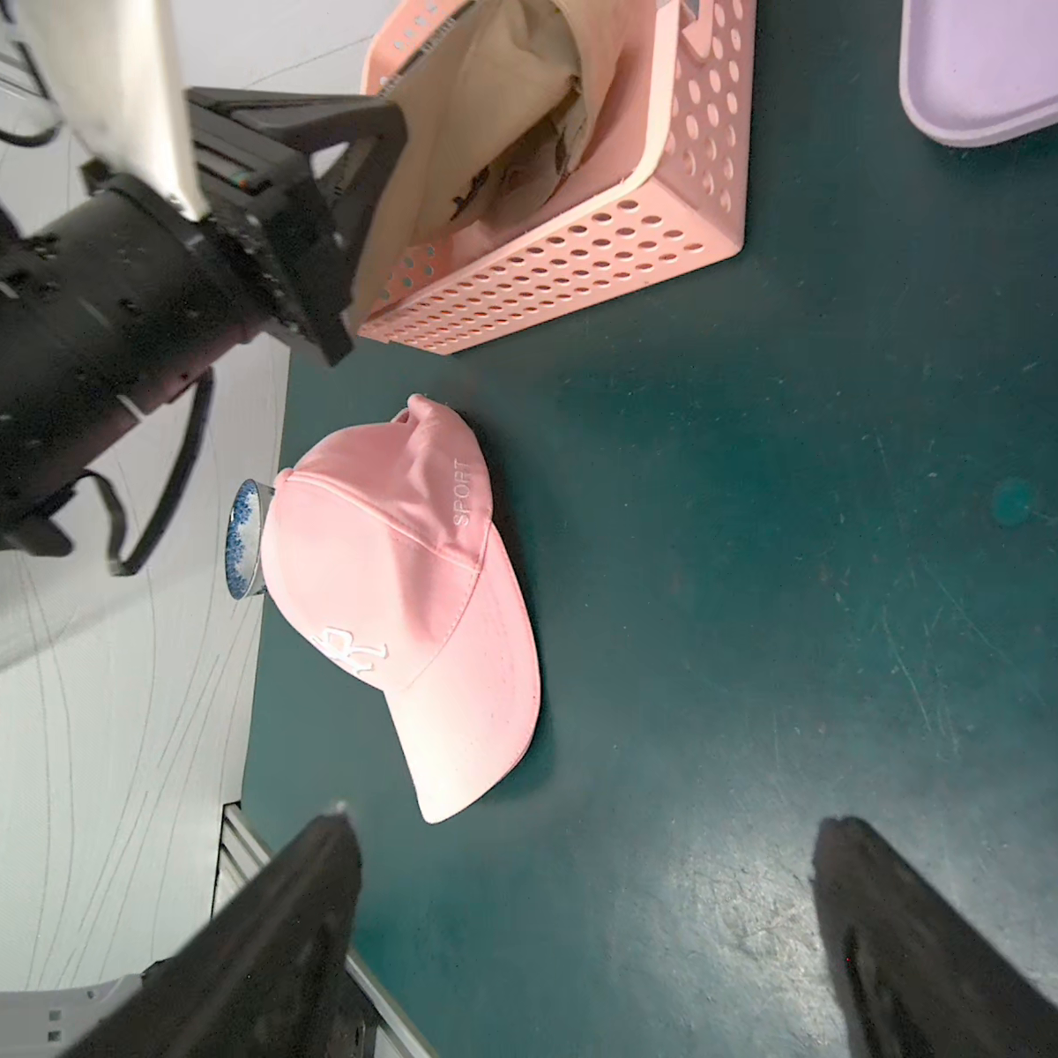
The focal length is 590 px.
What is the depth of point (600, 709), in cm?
31.8
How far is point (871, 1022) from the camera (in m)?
0.082
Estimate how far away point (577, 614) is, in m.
0.340
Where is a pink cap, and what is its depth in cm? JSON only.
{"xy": [387, 567], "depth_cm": 34.8}
